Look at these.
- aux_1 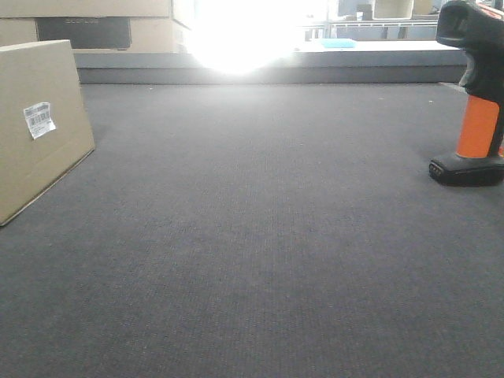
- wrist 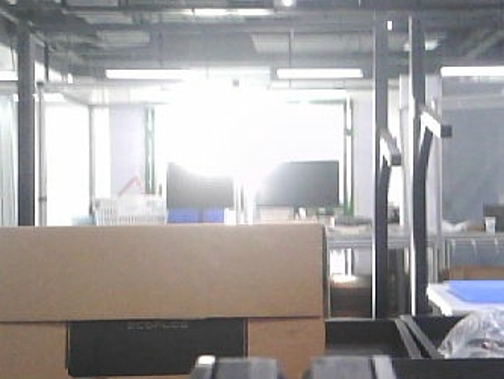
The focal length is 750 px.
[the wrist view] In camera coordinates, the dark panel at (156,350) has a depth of 1.1 metres.
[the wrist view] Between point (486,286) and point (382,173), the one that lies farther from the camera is point (486,286).
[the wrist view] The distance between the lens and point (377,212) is 2.1 metres.
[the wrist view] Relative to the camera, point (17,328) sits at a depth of 1.1 metres.
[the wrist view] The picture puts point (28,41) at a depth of 2.1 metres.
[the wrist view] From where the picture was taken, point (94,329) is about 1.1 metres away.
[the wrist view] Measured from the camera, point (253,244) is 1.1 metres away.
